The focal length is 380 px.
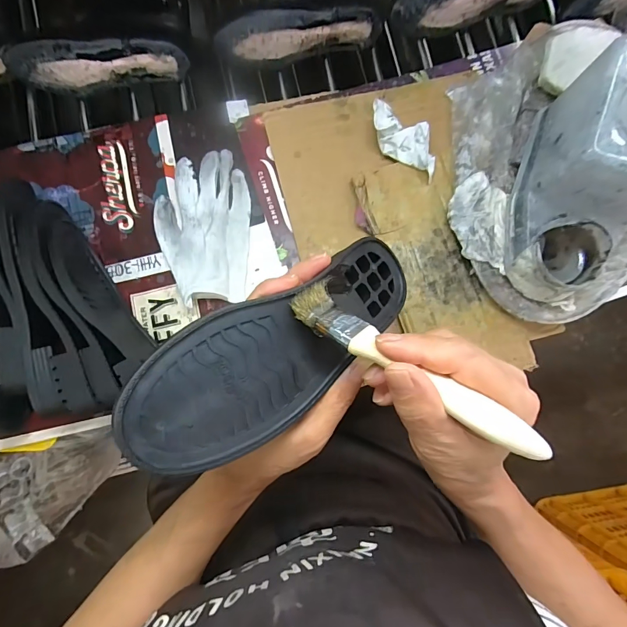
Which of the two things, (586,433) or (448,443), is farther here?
(586,433)

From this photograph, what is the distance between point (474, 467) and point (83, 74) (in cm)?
57.3

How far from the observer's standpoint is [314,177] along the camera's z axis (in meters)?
0.428

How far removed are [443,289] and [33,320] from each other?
399mm

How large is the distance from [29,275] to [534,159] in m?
0.499

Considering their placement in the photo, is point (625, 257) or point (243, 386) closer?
point (243, 386)

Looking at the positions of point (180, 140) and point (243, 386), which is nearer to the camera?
point (243, 386)

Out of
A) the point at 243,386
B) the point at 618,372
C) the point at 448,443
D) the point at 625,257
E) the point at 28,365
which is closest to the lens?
the point at 448,443

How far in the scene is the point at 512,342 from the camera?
407mm

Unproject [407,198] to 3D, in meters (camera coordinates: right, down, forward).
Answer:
(0.102, -0.125, 0.419)

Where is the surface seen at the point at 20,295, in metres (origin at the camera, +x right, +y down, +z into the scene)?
(-0.265, -0.017, 0.347)

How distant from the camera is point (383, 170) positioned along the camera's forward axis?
0.421 meters

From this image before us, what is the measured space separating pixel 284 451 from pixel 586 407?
130.7 cm

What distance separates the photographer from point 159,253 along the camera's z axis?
42.2 cm

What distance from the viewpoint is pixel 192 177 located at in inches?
16.76

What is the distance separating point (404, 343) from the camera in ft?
0.635

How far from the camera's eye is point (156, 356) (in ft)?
0.625

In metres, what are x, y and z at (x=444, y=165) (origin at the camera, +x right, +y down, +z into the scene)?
(0.147, -0.166, 0.428)

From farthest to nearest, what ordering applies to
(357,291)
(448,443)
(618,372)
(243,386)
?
(618,372), (357,291), (243,386), (448,443)

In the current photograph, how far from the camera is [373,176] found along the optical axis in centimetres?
41.9

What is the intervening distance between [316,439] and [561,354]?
1.238 m

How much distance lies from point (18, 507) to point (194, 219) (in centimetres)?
90.6

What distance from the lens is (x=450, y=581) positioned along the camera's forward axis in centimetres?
21.8
